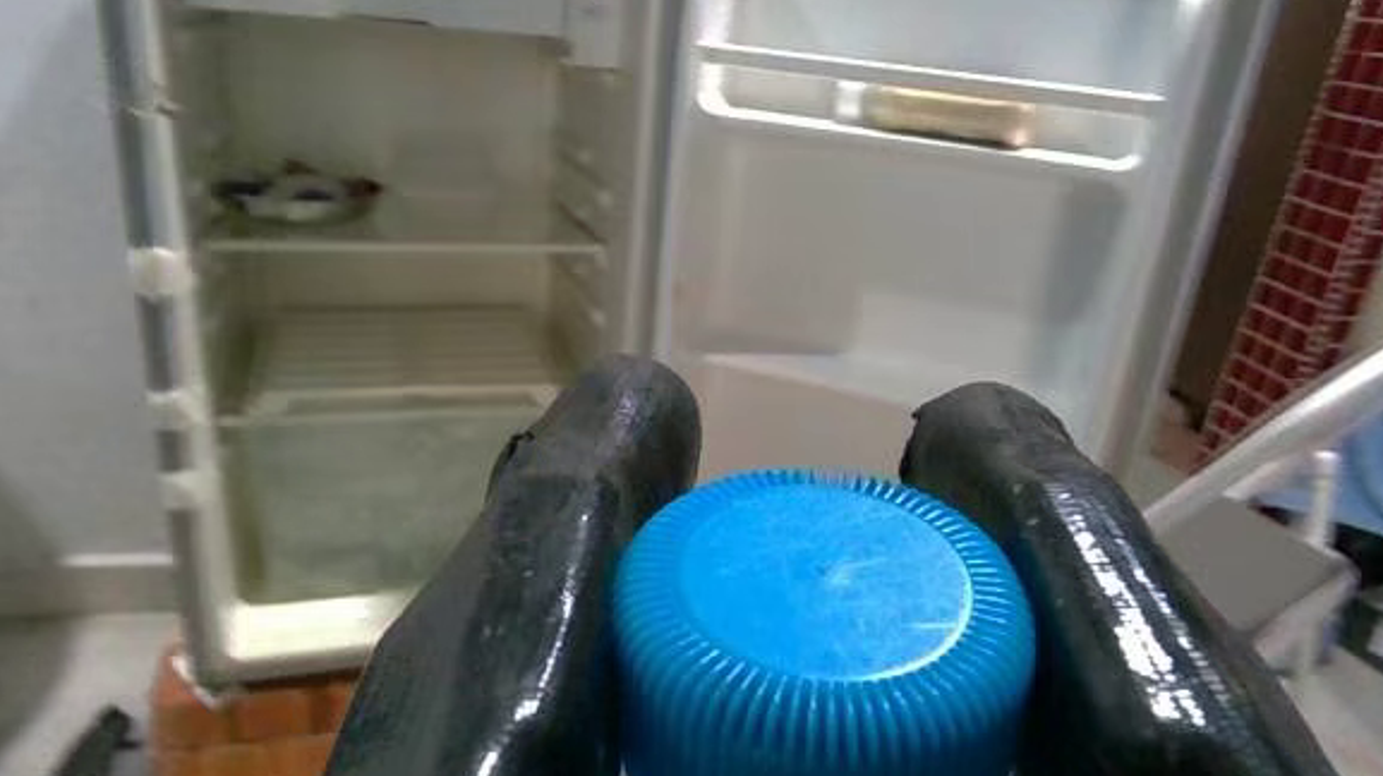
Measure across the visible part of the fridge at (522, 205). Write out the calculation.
Real size ≈ 84.7 cm
Endpoints: (130, 253), (1236, 119)
Size in pixels = √((1236 - 130)² + (253 - 119)²) = 1114 px
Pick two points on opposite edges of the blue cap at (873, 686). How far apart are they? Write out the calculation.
Real size ≈ 2.7 cm
Endpoints: (624, 686), (1027, 686)
Size in pixels = 1027 - 624 = 403 px
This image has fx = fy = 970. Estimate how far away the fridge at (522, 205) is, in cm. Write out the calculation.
Depth = focal length · real size / size in pixels = 970 · 84.7 / 1114 = 73.8 cm
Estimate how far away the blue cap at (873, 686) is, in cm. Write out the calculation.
Depth = focal length · real size / size in pixels = 970 · 2.7 / 403 = 6.5 cm
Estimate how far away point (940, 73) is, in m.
0.69
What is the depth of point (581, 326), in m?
1.07
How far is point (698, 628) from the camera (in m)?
0.06
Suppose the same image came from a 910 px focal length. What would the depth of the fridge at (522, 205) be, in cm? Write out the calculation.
Depth = focal length · real size / size in pixels = 910 · 84.7 / 1114 = 69.2 cm
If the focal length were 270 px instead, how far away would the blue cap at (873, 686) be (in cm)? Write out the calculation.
Depth = focal length · real size / size in pixels = 270 · 2.7 / 403 = 1.8 cm
